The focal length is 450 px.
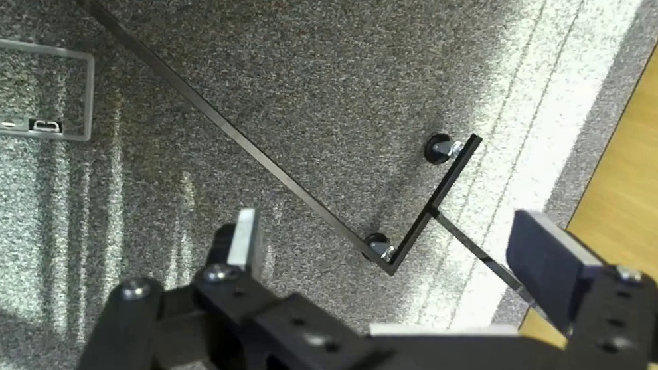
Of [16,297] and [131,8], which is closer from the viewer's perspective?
[131,8]

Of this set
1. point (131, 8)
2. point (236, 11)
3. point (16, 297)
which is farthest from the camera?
point (16, 297)

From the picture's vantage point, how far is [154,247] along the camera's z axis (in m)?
1.26

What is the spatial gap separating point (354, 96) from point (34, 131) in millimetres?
816

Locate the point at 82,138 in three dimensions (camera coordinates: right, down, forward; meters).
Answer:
(-0.598, -0.112, 1.054)

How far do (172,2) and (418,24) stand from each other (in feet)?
2.15

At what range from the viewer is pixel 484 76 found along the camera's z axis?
1421 mm

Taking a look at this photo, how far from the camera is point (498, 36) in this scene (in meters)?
1.37

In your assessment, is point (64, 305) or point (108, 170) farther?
point (64, 305)

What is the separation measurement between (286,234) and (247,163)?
11.08 inches

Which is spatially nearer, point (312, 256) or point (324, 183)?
point (324, 183)

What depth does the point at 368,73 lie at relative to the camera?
4.152ft

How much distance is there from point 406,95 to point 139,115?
748 millimetres

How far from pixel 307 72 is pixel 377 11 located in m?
0.24

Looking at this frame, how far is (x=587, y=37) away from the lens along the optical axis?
4.922ft

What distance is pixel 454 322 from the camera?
1.94 metres

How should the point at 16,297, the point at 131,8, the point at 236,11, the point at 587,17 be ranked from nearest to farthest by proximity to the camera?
the point at 131,8
the point at 236,11
the point at 16,297
the point at 587,17

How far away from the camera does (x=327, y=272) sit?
154.8cm

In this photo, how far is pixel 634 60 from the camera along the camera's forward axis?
5.323ft

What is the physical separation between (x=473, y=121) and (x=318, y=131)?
530 mm

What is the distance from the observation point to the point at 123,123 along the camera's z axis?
3.528 feet

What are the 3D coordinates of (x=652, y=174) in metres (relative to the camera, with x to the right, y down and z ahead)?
(1.076, -0.038, 1.615)

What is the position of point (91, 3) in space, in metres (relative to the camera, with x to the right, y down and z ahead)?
(-0.511, -0.390, 0.928)
